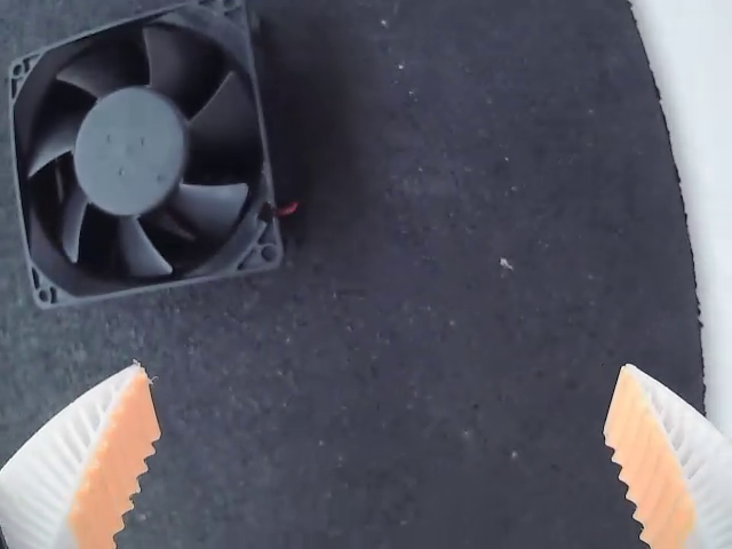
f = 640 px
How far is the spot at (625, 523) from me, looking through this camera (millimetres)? 246
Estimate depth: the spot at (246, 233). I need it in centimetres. 19.2
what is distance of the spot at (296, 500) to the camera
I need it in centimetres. 24.0
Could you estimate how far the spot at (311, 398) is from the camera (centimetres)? 23.2
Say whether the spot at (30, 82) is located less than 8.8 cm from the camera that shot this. no
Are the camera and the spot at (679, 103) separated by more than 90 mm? yes
